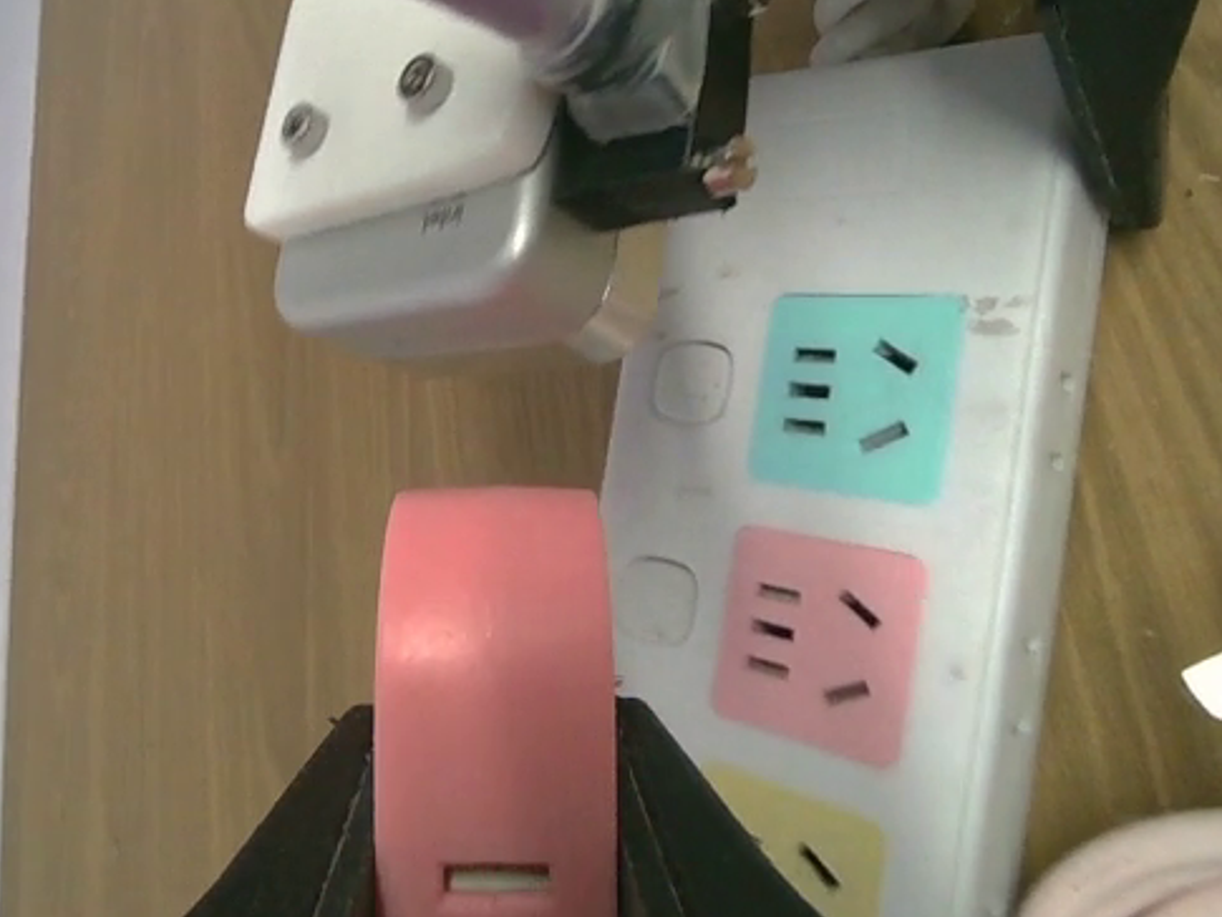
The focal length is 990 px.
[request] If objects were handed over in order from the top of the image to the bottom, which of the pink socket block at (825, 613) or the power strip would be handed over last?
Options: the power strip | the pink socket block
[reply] the pink socket block
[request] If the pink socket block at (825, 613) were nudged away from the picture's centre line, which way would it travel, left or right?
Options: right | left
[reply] right
